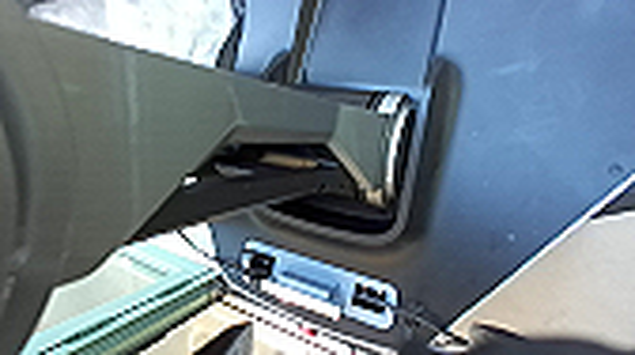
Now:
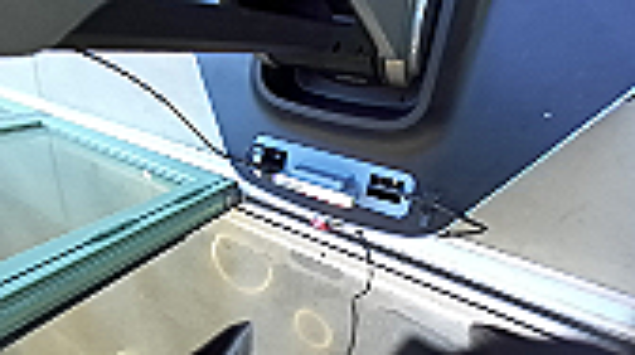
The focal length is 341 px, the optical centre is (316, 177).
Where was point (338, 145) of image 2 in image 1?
[324, 254]
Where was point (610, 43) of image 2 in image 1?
[555, 179]
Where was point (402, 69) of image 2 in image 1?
[380, 196]
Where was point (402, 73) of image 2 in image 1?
[380, 198]
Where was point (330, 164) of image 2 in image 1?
[318, 272]
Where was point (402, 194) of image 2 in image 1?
[387, 305]
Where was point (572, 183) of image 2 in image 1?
[551, 286]
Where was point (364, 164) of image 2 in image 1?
[349, 273]
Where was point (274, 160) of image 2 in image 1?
[262, 266]
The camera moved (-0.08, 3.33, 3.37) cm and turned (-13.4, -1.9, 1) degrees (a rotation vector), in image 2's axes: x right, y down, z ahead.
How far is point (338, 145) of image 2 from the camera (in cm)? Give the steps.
Match in image 1: (324, 254)
Lens distortion: small
With the camera's turn undone = (324, 254) rotated by (13.4, 1.9, -1) degrees = (336, 173)
Shift in y = 173 - 145 = 28 px
Pixels from centre = 173 - 177 = -4 px
Depth = (focal length * move down - pixels from centre * move ahead) / shift = (341 * 3.33 - (-4) * 3.37) / 28 = (1135.53 - (-13.48)) / 28 = 1149.01 / 28 = 41.0 cm
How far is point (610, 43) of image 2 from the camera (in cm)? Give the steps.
Match in image 1: (555, 179)
Lens distortion: small
With the camera's turn undone = (555, 179) rotated by (13.4, 1.9, -1) degrees = (579, 92)
Shift in y = 92 - 43 = 49 px
Pixels from centre = 92 - 177 = -85 px
Depth = (focal length * move down - pixels from centre * move ahead) / shift = (341 * 3.33 - (-85) * 3.37) / 49 = (1135.53 - (-286.45)) / 49 = 1421.98 / 49 = 29.0 cm
